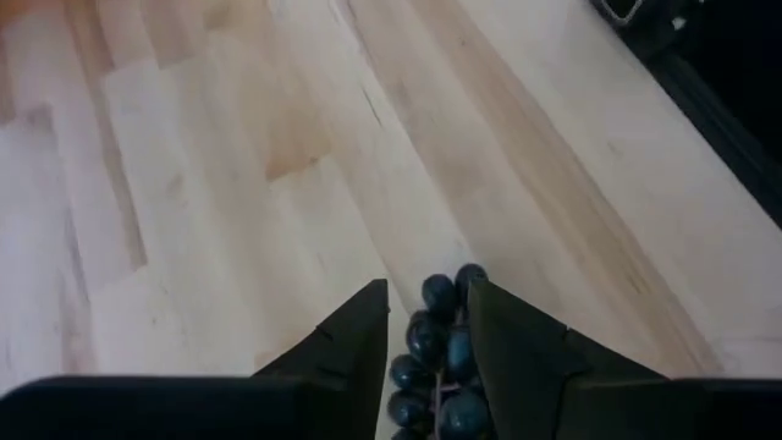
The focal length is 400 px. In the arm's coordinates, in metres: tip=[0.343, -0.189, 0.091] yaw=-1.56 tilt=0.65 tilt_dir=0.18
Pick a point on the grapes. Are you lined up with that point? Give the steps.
Grapes: at (439, 348)
Where the gripper would land if it went straight down: (439, 314)
Gap right in the image ≈ 0.000 m
Gap up in the image ≈ -0.016 m
Image right, in the arm's axes = (cos(yaw), sin(yaw)) = (cos(-1.56), sin(-1.56)) = (0.011, -1.000)
Image up, in the arm's axes = (-sin(yaw), cos(yaw)) = (1.000, 0.011)
Move = gap right × image right + gap up × image up = 0.000 × (0.011, -1.000) + (-0.016) × (1.000, 0.011) = (-0.016, 0.000) m
Goal = tip + move = (0.343, -0.189) + (-0.016, 0.000) = (0.327, -0.189) m
Distance to move = √((-0.016)² + 0.000²) = 0.016 m
Lined up (within 0.02 m)? 0.016 < 0.02, so yes
